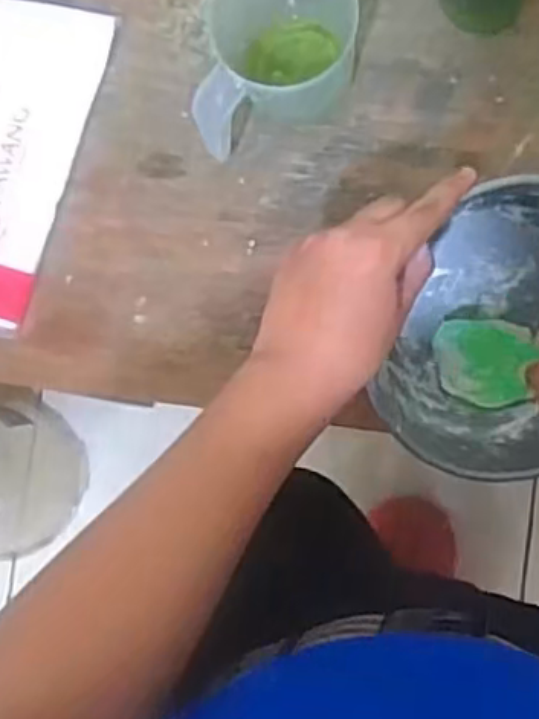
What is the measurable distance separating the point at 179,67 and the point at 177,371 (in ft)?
0.783

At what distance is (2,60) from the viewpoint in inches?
29.49

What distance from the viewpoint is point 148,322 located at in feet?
2.360

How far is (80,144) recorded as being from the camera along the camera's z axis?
2.438 ft

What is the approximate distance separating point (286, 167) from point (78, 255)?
0.177 metres

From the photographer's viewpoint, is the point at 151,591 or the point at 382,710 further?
the point at 151,591

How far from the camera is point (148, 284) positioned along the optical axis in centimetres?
72.5

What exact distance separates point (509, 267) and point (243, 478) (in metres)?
0.286

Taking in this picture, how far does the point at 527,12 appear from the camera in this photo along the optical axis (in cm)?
71.0

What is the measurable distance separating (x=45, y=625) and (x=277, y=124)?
43.6 centimetres

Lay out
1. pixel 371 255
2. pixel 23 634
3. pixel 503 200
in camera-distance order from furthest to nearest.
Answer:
pixel 503 200 → pixel 371 255 → pixel 23 634

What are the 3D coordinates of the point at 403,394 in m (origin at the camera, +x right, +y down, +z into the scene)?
(0.095, 0.025, 0.632)

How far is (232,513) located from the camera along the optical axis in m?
0.478

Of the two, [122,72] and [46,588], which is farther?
[122,72]

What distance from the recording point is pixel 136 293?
2.376 feet

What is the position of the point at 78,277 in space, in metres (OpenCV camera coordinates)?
(-0.147, -0.063, 0.733)

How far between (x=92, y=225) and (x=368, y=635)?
1.311ft

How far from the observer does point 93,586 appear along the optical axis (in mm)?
450

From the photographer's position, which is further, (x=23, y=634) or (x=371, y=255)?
(x=371, y=255)

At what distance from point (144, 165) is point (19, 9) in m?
0.160

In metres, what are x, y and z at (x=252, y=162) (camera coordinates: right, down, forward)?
(-0.012, -0.154, 0.726)

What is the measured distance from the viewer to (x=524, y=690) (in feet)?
1.324

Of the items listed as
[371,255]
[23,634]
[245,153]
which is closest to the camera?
[23,634]
